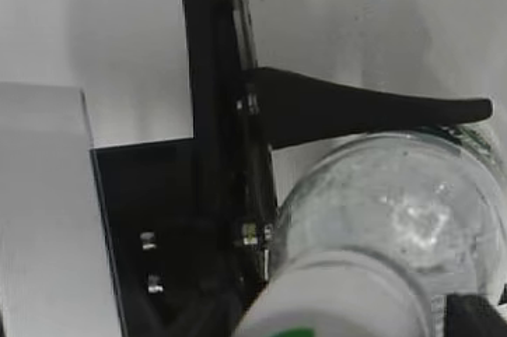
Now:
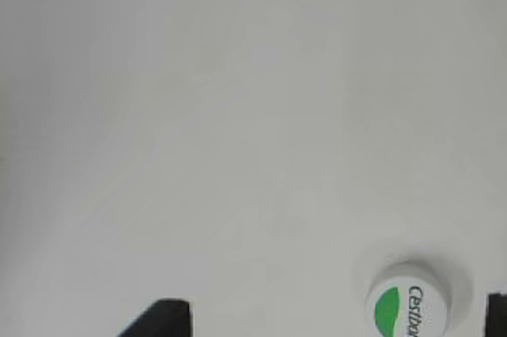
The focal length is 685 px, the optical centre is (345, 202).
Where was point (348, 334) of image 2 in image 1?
out of view
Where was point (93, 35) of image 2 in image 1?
out of view
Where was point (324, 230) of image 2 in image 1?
out of view
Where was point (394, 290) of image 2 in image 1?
out of view
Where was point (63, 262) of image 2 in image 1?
out of view
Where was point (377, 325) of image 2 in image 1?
out of view
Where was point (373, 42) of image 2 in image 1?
out of view
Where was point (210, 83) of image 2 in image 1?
out of view
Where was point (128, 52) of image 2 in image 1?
out of view
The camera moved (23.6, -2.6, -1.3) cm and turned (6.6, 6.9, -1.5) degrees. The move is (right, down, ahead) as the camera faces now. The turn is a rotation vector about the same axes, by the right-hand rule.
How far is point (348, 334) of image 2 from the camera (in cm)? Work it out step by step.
Same point in image 1: out of view, so can't triangulate
Depth by eye: about 25.4 cm
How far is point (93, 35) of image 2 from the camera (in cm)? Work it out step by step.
Same point in image 1: out of view, so can't triangulate
Depth by eye: about 24.4 cm
